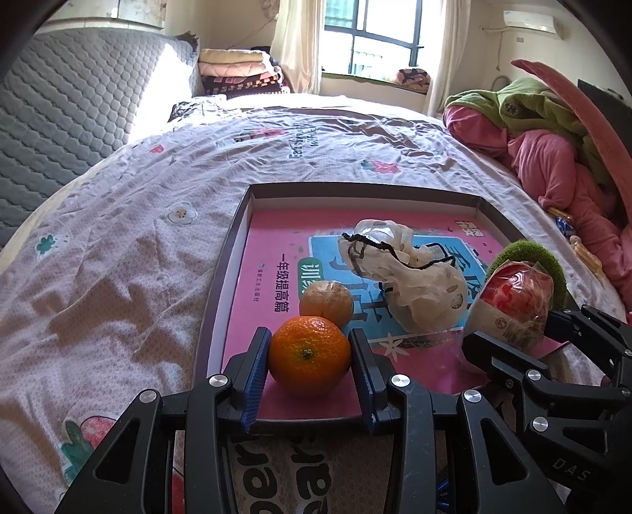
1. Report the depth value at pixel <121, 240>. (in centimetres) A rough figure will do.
I'd say 19 centimetres.
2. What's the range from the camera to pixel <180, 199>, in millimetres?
249 millimetres, roughly.
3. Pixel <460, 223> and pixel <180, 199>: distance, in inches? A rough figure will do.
I'd say 13 inches.
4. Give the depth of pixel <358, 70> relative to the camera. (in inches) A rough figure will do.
I'd estimate 95 inches.
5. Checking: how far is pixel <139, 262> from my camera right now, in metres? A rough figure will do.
I'd say 0.18 metres.
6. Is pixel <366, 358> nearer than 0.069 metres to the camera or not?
No.
